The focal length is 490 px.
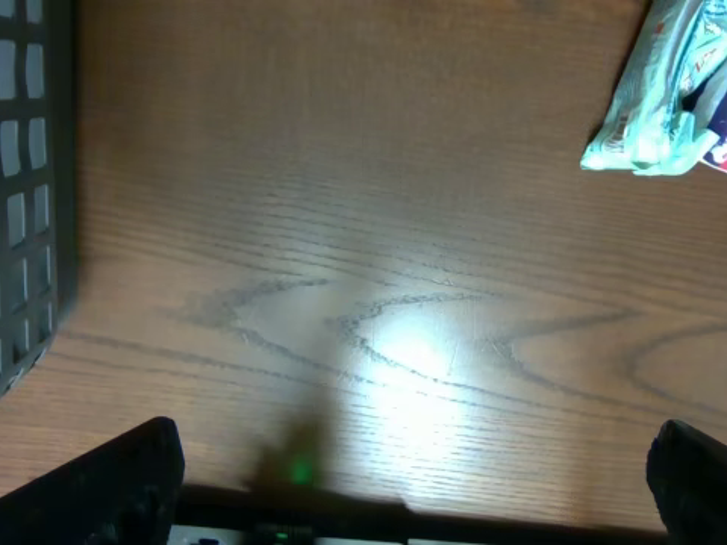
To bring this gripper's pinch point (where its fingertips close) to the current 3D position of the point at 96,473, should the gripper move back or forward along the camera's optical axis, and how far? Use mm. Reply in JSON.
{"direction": "back", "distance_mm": 17}

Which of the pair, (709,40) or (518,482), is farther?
(518,482)

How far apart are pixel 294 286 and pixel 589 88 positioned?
0.23 m

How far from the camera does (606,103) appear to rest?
0.29 meters

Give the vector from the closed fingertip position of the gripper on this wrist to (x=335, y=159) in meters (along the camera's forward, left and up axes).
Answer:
(0.225, 0.026, 0.107)

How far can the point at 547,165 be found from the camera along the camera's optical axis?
307 millimetres

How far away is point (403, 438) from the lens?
386 millimetres

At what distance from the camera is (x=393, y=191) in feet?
1.06

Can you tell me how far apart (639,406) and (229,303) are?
31.8 centimetres

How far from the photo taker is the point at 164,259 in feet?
1.16

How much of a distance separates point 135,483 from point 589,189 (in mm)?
304

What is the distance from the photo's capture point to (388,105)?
0.31 m

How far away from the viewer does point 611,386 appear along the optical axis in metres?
0.35

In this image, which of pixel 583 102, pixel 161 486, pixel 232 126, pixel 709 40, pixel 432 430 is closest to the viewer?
pixel 161 486

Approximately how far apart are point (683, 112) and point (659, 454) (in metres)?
0.23

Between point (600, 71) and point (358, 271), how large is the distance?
200 millimetres

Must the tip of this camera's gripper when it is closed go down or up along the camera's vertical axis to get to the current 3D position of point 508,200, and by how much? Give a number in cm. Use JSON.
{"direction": "up", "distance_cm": 8.2}

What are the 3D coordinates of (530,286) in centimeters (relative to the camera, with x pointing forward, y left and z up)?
(33.5, -11.8, -1.0)

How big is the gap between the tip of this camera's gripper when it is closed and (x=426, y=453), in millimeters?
317

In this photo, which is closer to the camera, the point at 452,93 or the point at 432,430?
the point at 452,93

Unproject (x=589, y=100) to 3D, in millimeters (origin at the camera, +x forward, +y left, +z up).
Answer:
(292, -141, 107)

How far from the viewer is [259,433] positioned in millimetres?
396

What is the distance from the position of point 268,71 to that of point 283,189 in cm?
7.2

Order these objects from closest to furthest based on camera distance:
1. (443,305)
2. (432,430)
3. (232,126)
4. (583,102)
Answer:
1. (583,102)
2. (232,126)
3. (443,305)
4. (432,430)

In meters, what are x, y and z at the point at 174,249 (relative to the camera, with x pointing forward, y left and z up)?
(0.351, 0.128, 0.016)

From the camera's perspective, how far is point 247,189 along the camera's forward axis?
333mm

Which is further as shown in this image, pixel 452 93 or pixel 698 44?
pixel 452 93
